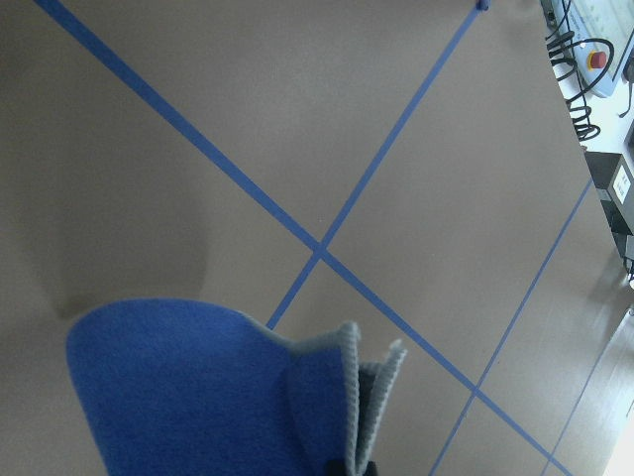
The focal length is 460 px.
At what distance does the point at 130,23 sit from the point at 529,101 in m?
0.498

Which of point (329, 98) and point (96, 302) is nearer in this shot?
point (96, 302)

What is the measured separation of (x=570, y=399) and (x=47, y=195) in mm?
979

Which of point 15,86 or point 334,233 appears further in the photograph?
point 334,233

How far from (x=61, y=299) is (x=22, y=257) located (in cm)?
3.8

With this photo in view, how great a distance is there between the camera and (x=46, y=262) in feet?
0.977

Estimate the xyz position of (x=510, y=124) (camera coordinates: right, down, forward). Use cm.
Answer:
(24.4, -14.7, 58.1)

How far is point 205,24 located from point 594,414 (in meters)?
1.134

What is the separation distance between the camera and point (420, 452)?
0.619m

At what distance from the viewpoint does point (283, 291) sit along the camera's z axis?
1.379 feet

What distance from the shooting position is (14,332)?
0.970 feet

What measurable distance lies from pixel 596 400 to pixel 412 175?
84.7cm

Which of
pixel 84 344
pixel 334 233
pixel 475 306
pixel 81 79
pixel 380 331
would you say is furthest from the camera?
pixel 475 306

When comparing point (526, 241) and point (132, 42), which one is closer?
point (132, 42)

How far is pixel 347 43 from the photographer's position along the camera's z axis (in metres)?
0.404

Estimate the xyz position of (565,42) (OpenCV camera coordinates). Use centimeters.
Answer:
(37.8, -30.3, 70.0)

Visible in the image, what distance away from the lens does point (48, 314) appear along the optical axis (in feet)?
1.002

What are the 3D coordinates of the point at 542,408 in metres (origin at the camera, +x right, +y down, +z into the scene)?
(0.410, 0.305, 0.839)

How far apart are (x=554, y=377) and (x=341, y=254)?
0.611 meters

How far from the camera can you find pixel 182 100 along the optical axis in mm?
328

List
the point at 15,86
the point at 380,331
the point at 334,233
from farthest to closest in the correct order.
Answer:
the point at 380,331 → the point at 334,233 → the point at 15,86

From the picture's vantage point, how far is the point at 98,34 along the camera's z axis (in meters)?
0.288

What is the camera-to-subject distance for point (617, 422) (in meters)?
1.154
